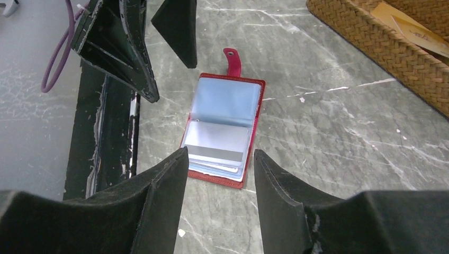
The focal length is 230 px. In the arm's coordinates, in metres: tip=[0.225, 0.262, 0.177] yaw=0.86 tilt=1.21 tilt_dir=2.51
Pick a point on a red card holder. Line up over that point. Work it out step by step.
Red card holder: pixel (234, 63)
Spot straight below the gripper: (252, 180)
Offset right in the picture ≈ -0.019 m
Offset up in the picture ≈ 0.172 m
Picture right, in the arm's axes = (cos(yaw), sin(yaw)) = (cos(0.86), sin(0.86)) = (0.652, 0.758)
Picture up, in the arm's axes = (-sin(yaw), cos(yaw)) = (-0.758, 0.652)
Move = offset right * picture right + offset up * picture up = -0.019 * (0.652, 0.758) + 0.172 * (-0.758, 0.652) = (-0.143, 0.098) m
Goal = tip + move = (0.225, 0.262) + (-0.143, 0.098) = (0.082, 0.360) m
Length of the move = sqrt((-0.143)^2 + 0.098^2) = 0.173 m
Already lined up (within 0.02 m)? 0.173 >= 0.02, so no
